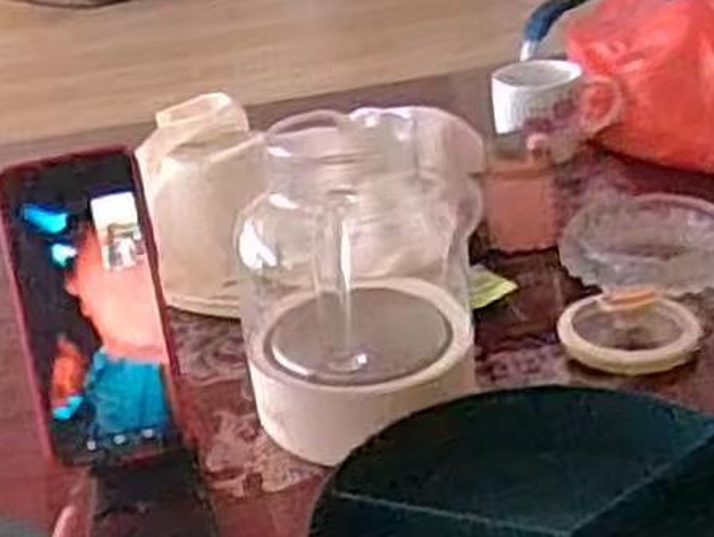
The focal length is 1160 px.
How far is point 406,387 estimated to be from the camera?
673mm

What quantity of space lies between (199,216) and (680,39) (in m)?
0.456

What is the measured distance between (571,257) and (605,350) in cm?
11.0

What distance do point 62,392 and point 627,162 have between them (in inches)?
24.91

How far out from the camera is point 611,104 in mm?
1078

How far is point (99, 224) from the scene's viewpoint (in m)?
0.602

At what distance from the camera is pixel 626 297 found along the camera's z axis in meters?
0.789

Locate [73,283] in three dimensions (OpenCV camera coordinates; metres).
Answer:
(-0.149, 0.008, 0.602)

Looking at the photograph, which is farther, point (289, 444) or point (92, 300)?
point (289, 444)

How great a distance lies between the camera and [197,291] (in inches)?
35.91

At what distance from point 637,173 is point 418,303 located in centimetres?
41.9

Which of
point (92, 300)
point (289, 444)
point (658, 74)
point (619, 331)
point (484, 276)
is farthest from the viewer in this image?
point (658, 74)

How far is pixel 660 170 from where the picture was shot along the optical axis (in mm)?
1056

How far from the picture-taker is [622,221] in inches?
35.69

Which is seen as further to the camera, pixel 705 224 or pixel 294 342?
pixel 705 224

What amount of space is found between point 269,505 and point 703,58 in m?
0.584

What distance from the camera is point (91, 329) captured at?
60.5 centimetres

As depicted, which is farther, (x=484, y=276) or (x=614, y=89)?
(x=614, y=89)

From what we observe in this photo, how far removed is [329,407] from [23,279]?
0.190 m

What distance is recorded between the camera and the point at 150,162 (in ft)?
2.978

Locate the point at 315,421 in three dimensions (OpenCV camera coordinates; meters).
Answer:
(-0.025, 0.088, 0.674)

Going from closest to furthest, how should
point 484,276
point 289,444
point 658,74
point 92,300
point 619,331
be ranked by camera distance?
1. point 92,300
2. point 289,444
3. point 619,331
4. point 484,276
5. point 658,74

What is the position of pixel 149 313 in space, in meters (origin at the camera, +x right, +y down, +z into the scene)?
(-0.110, 0.024, 0.609)
